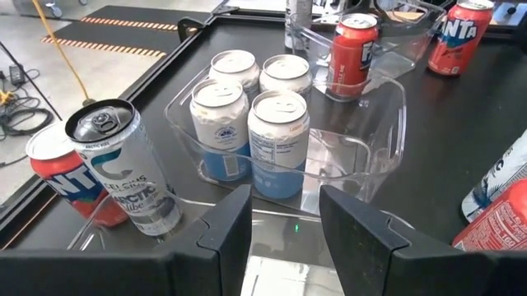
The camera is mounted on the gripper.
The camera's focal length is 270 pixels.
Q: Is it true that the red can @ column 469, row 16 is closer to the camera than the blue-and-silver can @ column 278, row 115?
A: no
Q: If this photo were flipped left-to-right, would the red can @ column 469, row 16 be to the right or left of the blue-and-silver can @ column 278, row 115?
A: left
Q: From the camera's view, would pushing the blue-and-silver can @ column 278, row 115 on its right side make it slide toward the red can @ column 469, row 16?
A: no
